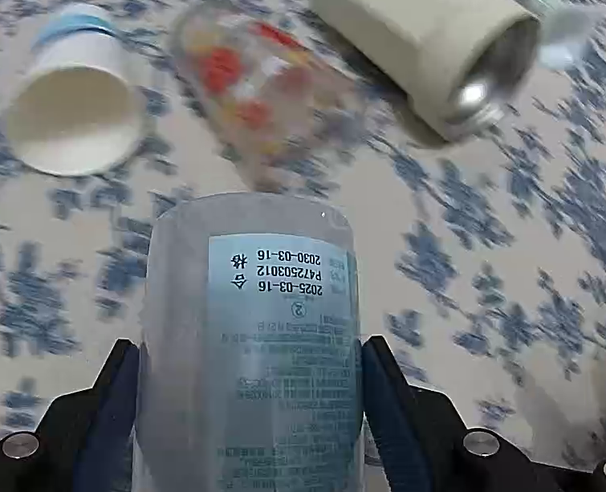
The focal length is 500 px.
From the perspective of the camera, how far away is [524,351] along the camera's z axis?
23.0cm

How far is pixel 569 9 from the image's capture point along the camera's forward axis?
0.307m

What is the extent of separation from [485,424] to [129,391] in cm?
17.0

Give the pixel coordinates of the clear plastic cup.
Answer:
[250,378]

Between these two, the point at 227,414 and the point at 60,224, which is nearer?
the point at 227,414

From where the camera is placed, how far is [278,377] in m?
0.097

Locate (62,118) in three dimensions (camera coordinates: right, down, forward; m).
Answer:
(-0.116, -0.062, 0.213)

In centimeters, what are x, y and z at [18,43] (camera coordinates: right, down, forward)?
(-19.7, -14.2, 28.3)

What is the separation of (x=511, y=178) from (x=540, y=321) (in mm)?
92

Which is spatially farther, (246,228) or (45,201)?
(45,201)

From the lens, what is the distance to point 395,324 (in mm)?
227

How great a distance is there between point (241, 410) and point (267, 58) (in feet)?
0.561

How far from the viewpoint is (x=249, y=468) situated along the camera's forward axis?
9.0 cm

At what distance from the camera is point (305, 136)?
0.271 meters

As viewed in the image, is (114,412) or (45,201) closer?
(114,412)

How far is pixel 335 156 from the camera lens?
269 mm

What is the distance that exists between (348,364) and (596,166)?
0.291 metres

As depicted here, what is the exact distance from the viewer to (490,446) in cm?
7.8
